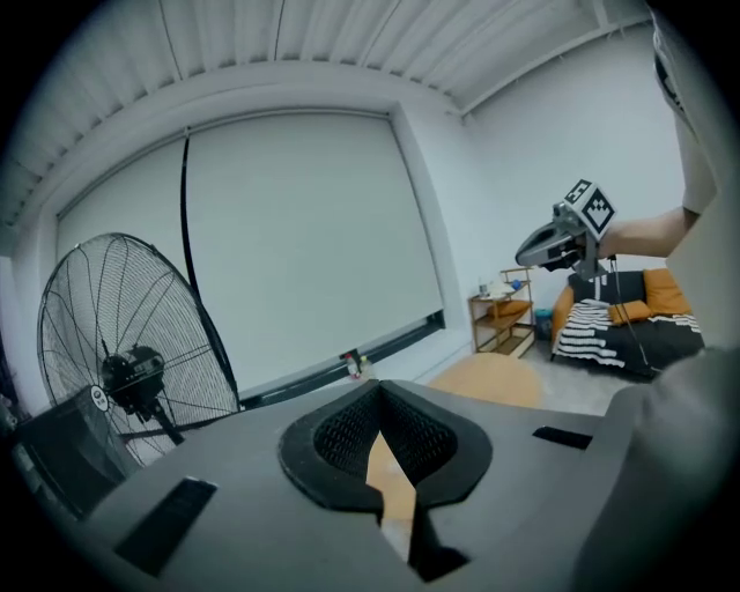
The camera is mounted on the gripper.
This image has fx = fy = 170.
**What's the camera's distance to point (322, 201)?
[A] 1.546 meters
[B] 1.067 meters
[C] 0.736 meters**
B

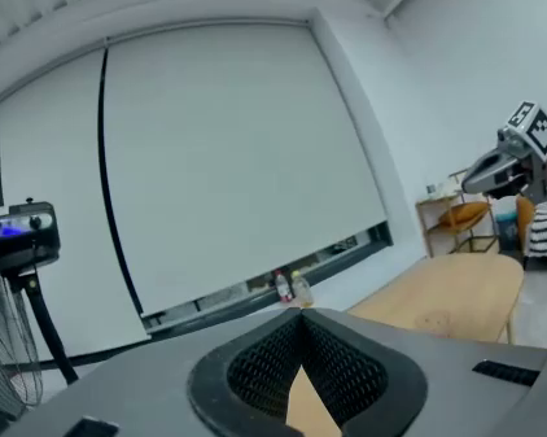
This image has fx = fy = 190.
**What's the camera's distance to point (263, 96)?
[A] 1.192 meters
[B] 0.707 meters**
A

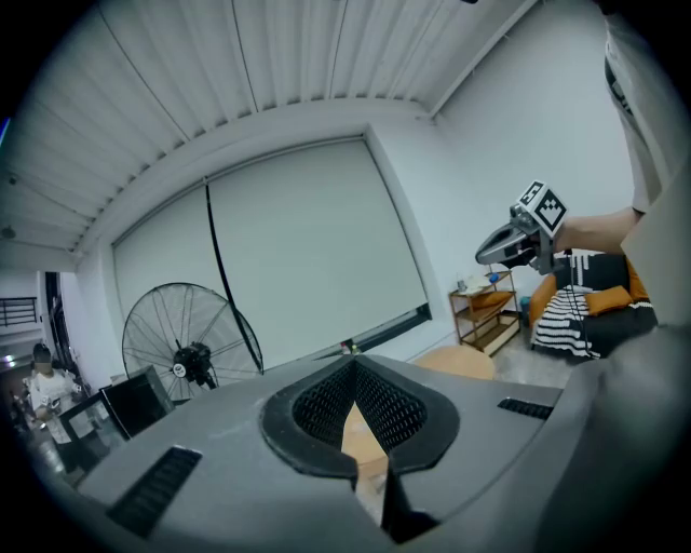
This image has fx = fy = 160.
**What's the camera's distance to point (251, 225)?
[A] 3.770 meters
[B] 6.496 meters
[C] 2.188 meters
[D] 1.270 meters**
D

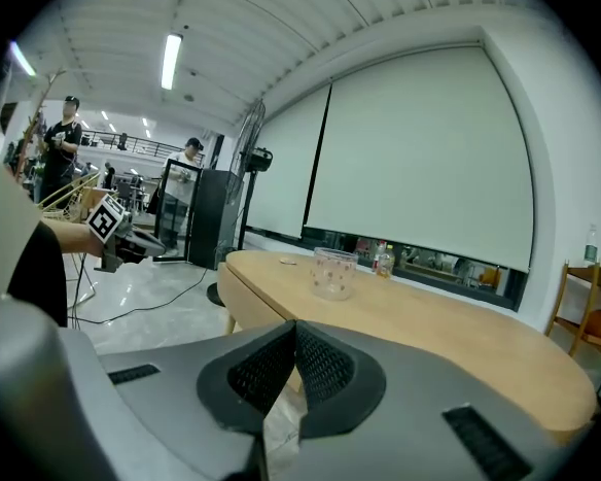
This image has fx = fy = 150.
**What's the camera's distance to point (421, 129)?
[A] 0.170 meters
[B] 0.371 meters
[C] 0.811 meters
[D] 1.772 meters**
C

